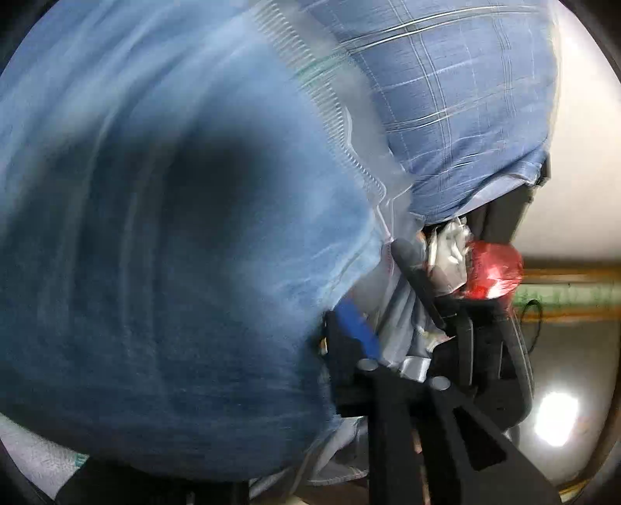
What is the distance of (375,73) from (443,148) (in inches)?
7.54

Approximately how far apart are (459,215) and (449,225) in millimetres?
41

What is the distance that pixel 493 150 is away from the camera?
0.34 meters

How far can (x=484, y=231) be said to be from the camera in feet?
2.11

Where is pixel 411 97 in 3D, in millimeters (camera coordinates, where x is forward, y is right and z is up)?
(265, 149, 228)

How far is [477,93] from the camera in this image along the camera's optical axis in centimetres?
23.6

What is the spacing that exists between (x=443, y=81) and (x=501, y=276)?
530 mm

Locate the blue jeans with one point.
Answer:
(163, 248)

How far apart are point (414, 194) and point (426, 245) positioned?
14.8 centimetres

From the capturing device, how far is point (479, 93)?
0.23 m

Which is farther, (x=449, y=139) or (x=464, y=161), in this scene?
(x=464, y=161)

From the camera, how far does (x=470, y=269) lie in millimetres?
524

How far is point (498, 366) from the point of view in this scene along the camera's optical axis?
8.5 centimetres

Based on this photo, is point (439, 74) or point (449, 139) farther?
point (449, 139)

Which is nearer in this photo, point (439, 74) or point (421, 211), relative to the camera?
point (439, 74)

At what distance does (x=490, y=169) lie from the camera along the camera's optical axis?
0.38 metres

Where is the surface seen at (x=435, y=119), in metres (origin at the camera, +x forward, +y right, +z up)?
(0.293, 0.200, 0.216)

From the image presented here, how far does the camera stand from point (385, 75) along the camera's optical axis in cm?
24.0
